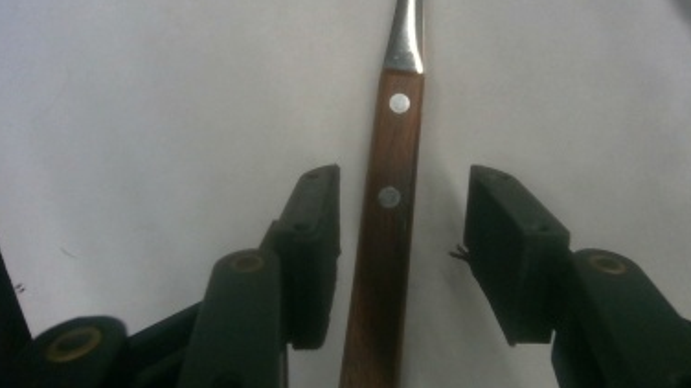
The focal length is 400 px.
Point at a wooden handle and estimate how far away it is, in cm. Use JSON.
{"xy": [375, 320], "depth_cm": 10.8}
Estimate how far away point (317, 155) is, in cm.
12.3
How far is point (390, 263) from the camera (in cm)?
11.0
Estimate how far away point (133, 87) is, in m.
0.13
